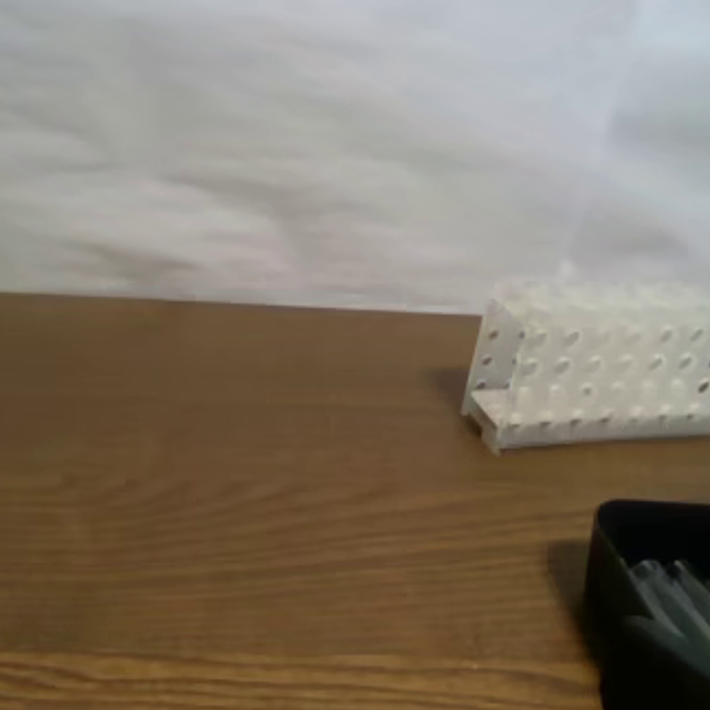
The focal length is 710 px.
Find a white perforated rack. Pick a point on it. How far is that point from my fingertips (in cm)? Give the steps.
Where the fingertips would meet: pixel (253, 660), depth ≈ 9.7 cm
White perforated rack: pixel (609, 361), depth ≈ 44.0 cm
Forward = object depth − fingertip depth = 44.0 − 9.7 = 34.3 cm
Right of the fingertips ≈ 22.2 cm
Down from the fingertips ≈ -5.9 cm
Total distance = √(forward² + right² + down²) = √(34.3² + 22.2² + (-5.9)²) = 41.3 cm
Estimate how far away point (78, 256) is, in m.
0.617
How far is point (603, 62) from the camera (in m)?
0.537
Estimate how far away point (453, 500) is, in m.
0.413
